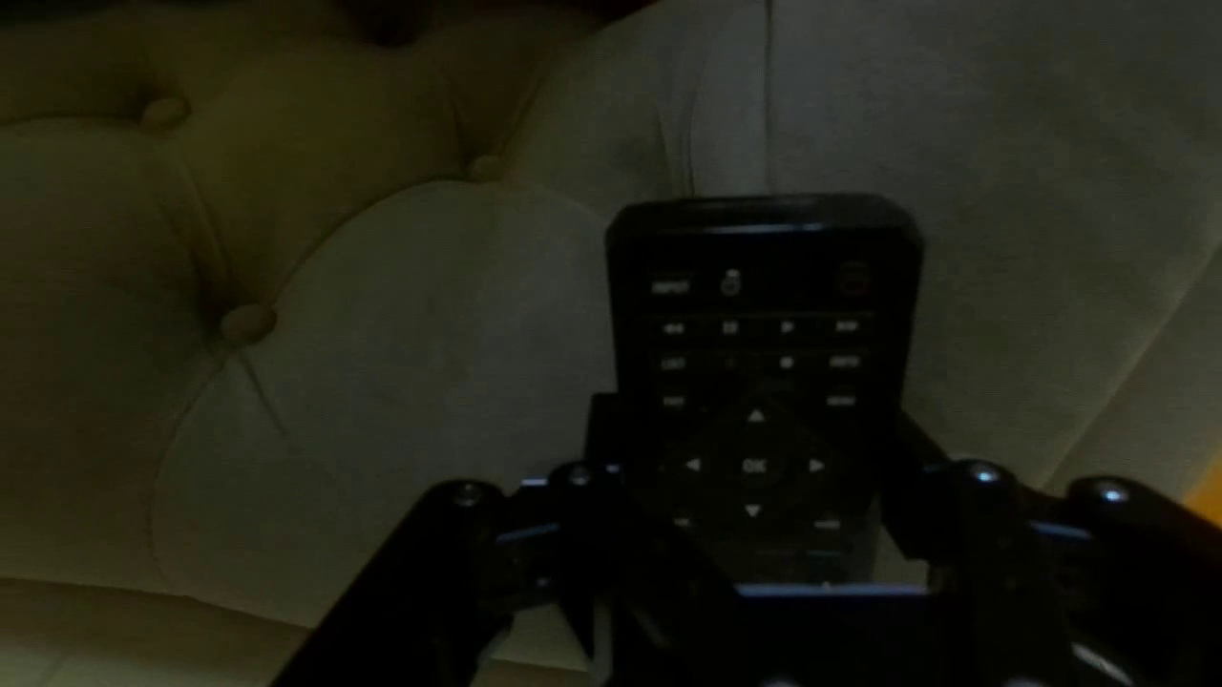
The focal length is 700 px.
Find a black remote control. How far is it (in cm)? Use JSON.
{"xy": [766, 282], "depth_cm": 13.0}
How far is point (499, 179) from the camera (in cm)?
31.6
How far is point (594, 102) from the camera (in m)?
0.29
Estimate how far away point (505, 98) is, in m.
0.34
